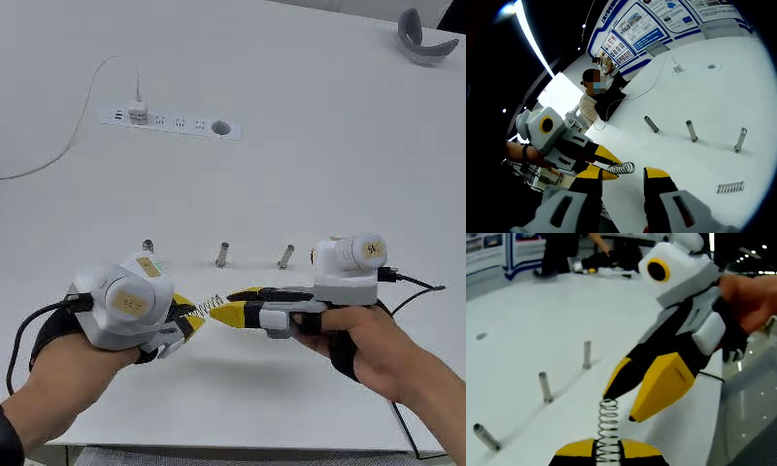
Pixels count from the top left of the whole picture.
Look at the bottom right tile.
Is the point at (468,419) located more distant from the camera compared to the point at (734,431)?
No
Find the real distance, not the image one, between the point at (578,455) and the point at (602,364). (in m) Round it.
Around 0.26 m
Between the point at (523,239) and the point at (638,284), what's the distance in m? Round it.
Around 1.80 m
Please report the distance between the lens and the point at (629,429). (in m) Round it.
Around 0.22 m
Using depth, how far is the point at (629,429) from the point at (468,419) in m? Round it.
Around 0.26 m
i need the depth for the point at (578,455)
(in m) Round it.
Around 0.07 m
